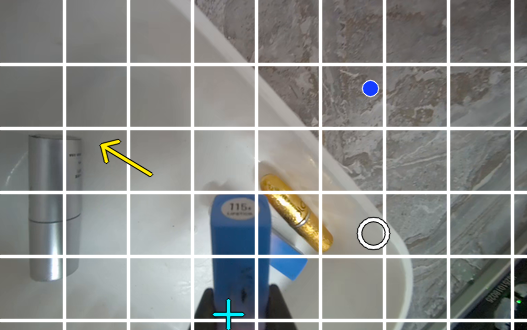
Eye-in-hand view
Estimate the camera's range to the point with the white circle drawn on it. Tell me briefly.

About 14.2 centimeters from the camera.

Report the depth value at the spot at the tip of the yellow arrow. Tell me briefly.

That's 12.9 centimeters.

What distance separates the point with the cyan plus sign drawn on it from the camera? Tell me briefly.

7.5 centimeters, roughly.

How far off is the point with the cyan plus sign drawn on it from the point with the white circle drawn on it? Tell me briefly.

About 10.1 centimeters apart.

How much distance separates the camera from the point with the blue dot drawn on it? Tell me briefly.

The camera is 19.5 centimeters from the point with the blue dot drawn on it.

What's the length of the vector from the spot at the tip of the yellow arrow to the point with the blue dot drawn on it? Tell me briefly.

Close to 19.9 centimeters.

